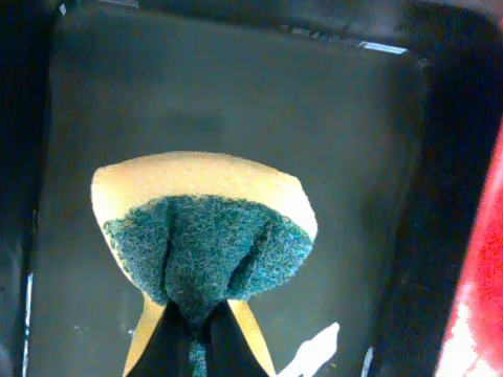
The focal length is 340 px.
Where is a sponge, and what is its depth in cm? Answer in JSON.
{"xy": [205, 215], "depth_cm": 7.9}
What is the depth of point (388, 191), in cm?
16.6
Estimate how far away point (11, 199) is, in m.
0.140
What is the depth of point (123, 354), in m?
0.174
